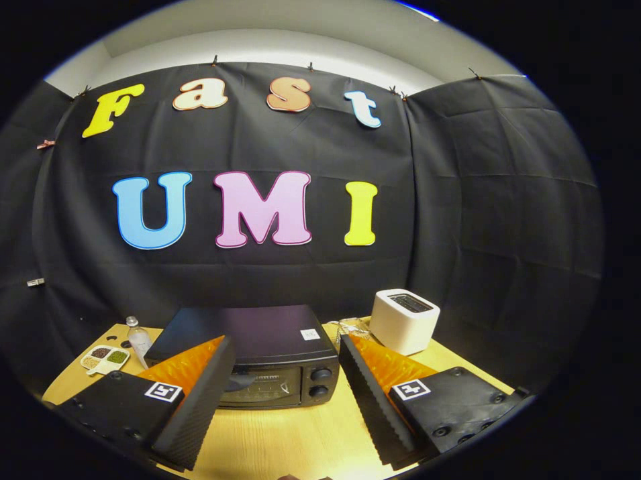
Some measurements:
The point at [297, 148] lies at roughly 80.6 centimeters from the camera.
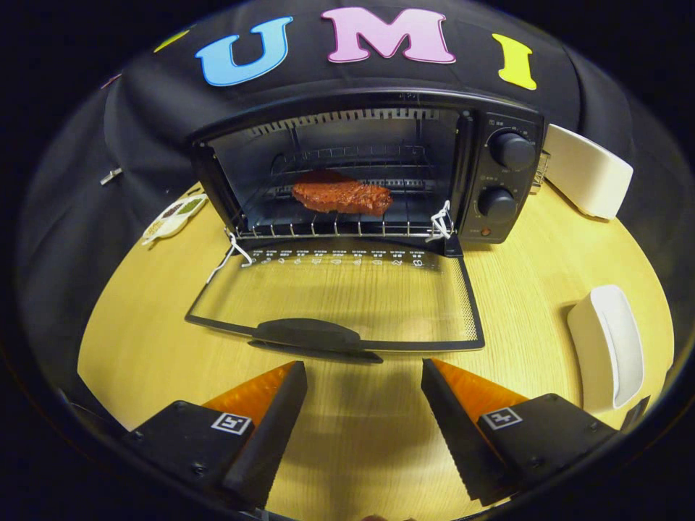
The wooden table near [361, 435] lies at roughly 12.6 centimeters from the camera.
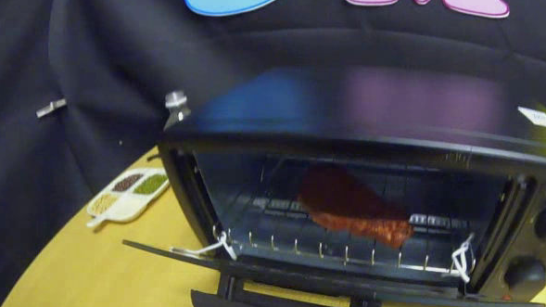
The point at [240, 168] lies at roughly 31.9 centimeters from the camera.
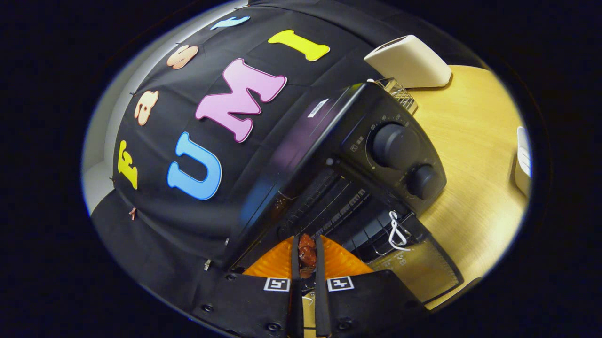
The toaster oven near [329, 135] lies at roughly 9.6 centimeters from the camera.
